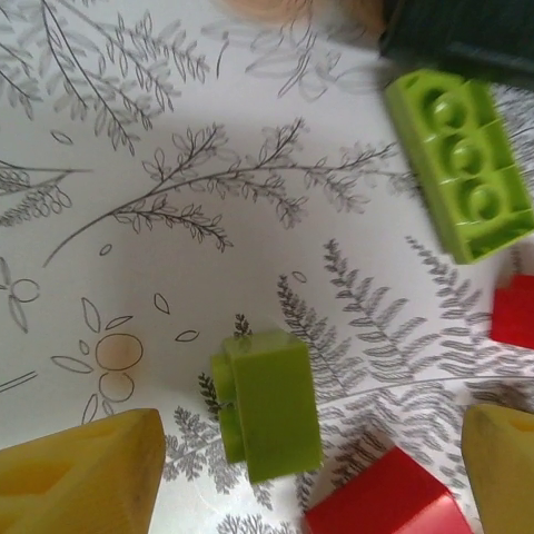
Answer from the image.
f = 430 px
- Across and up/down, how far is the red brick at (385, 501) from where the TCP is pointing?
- Right: 2.1 cm, then down: 4.3 cm
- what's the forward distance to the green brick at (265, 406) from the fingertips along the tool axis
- Roughly 0.9 cm
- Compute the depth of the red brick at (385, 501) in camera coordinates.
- Roughly 12.5 cm
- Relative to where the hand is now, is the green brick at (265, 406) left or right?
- Left
